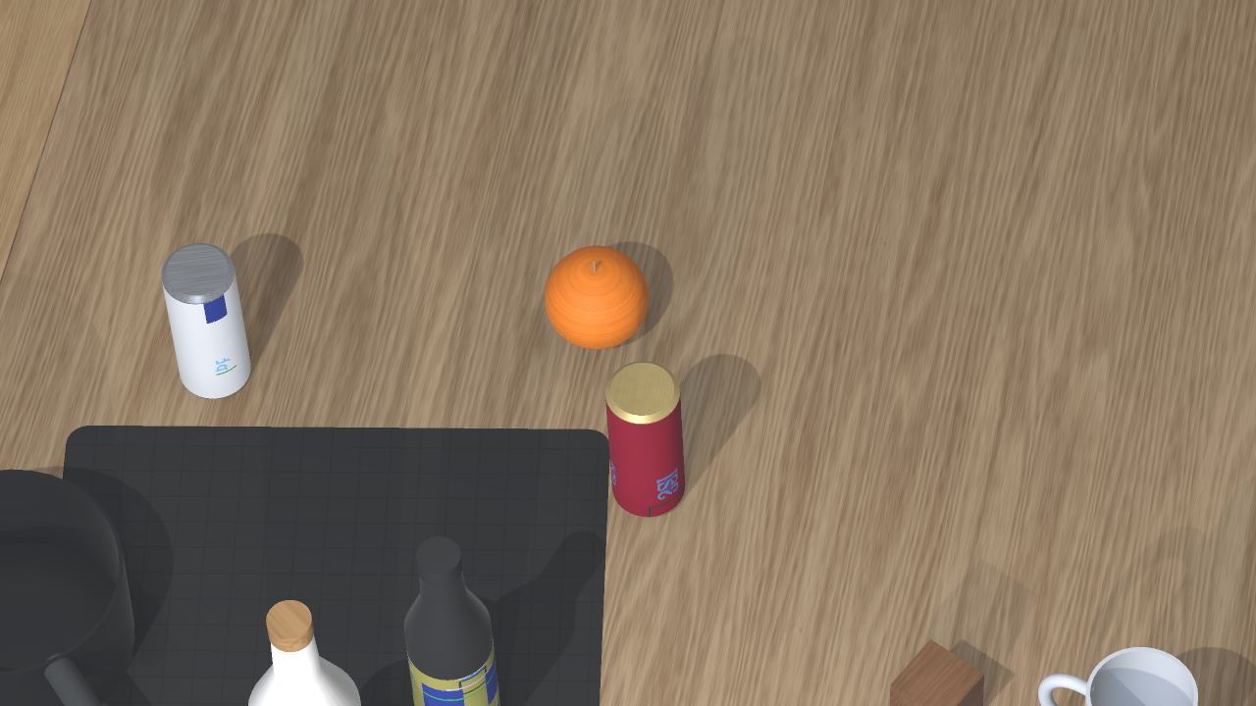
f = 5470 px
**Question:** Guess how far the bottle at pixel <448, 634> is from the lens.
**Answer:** 3.73 m

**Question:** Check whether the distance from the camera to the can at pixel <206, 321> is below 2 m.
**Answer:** No

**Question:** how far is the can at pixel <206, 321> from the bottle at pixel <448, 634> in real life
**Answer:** 0.36 m

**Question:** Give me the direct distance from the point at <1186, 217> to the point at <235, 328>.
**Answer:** 0.72 m

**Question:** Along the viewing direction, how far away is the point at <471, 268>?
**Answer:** 4.10 m

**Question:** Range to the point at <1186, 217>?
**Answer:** 4.10 m

